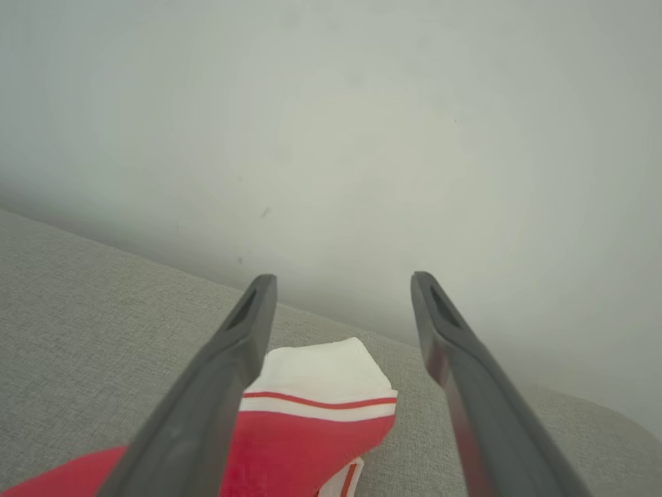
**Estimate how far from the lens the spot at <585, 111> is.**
0.275 m

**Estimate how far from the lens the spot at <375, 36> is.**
0.292 m

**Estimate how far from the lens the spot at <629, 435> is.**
0.257 m

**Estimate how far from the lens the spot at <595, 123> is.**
0.277 m

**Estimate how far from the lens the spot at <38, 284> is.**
0.288 m

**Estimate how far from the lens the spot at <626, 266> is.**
0.336 m

